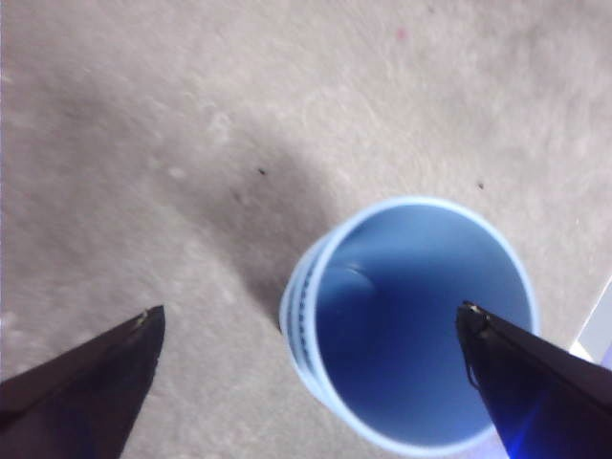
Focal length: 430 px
Input: What lateral correction lines the TCP up with the cup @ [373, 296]?
Output: 0.04 metres right
Input: If we only count the gripper's forward direction, how far is the cup from the fingertips?
Output: 0.13 metres
